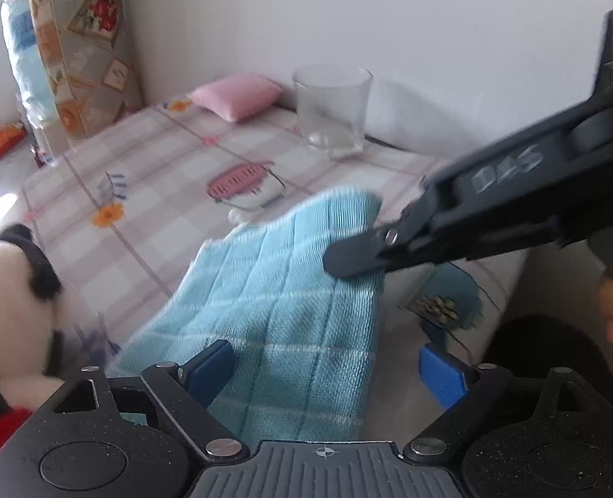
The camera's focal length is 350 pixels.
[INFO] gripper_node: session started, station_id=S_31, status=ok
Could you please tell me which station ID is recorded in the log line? The station ID recorded is S_31.
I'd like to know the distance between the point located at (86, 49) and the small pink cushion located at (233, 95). 41 centimetres
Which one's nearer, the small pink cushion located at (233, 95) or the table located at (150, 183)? the table
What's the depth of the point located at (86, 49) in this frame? 49 centimetres
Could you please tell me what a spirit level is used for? A spirit level is used to check whether a surface is perfectly horizontal or vertical.
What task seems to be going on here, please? A light blue cloth seems to be being handled or moved with a gripper.
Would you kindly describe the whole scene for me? A light blue cloth is in front of the camera, over a table with a pale, patterned covering. A small pink cushion-like object and a clear glass sit near the wall at the back, and part of a black and white object shows at the left edge. Black gripper parts with blue pads are in the foreground, and a dark tool with pale lettering reaches in from the right.
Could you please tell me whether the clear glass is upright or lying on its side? It is upright.
